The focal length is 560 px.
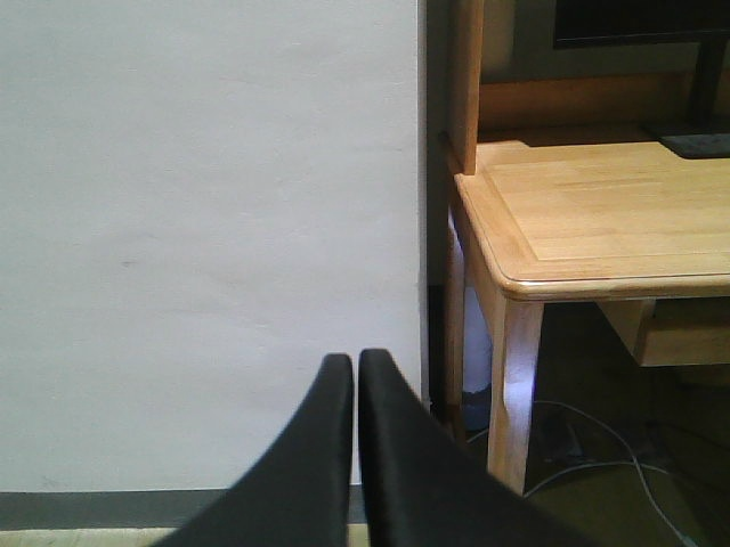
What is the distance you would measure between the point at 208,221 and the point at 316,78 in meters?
0.265

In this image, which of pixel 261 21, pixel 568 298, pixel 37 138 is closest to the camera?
pixel 568 298

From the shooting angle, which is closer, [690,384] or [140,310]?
[140,310]

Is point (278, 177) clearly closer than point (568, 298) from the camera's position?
No

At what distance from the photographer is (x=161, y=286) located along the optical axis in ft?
2.913

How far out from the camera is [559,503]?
105.7 centimetres

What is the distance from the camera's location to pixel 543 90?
96.0 centimetres

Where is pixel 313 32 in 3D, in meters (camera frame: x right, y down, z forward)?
(-0.050, -0.273, 0.713)

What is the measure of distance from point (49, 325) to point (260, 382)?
1.213 feet

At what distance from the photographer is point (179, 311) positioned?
35.81 inches

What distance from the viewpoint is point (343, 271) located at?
0.867 m

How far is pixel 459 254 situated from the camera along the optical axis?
99.4 centimetres

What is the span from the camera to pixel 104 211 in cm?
83.0

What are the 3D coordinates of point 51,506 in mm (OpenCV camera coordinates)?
(-604, 517, 1145)

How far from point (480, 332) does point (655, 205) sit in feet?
1.717

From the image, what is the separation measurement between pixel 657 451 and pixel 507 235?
78.6 cm

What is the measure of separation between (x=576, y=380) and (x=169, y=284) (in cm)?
92.8

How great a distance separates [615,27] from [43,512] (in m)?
1.347

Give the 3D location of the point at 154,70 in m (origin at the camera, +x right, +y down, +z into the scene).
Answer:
(-0.256, -0.233, 0.736)

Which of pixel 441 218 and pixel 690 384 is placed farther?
pixel 690 384

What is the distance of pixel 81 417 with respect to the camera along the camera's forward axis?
40.57 inches

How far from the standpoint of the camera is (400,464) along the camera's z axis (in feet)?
0.250

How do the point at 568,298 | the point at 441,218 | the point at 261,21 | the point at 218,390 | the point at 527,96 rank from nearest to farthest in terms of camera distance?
the point at 568,298
the point at 261,21
the point at 218,390
the point at 527,96
the point at 441,218
